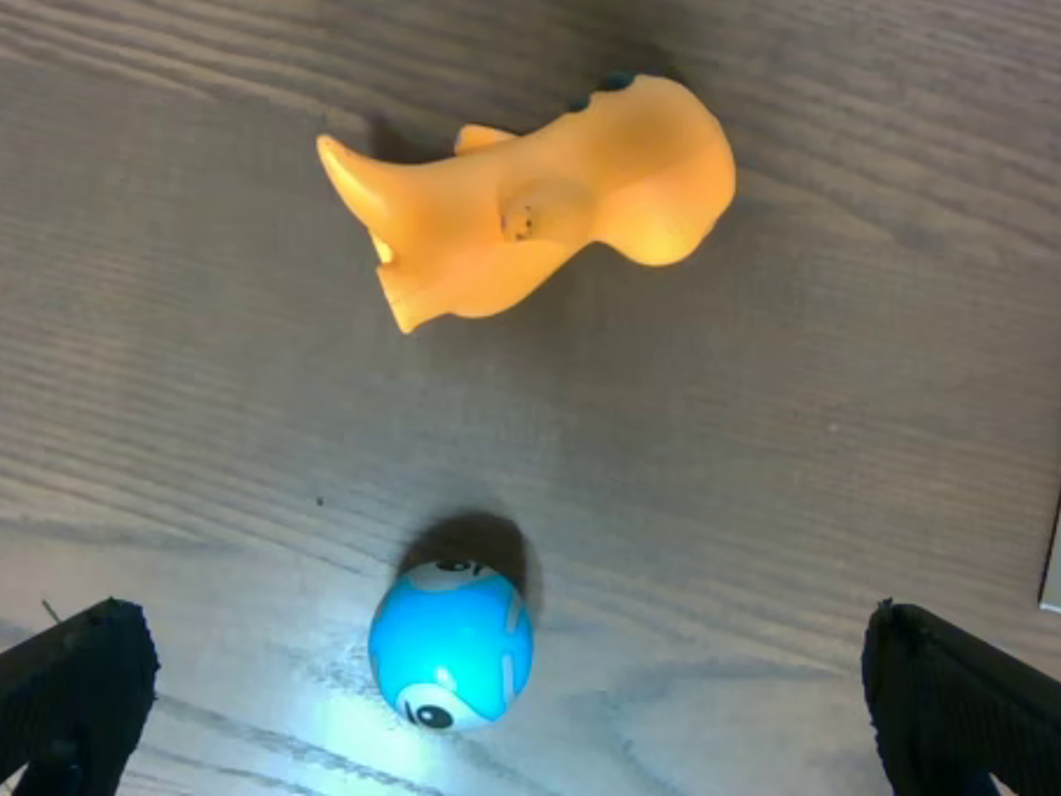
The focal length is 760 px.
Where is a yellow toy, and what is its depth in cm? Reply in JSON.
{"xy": [617, 176], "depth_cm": 26.2}
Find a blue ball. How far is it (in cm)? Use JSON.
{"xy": [450, 633], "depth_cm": 25.2}
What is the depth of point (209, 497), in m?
0.309
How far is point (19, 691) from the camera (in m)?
0.071
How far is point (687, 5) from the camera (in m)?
0.328
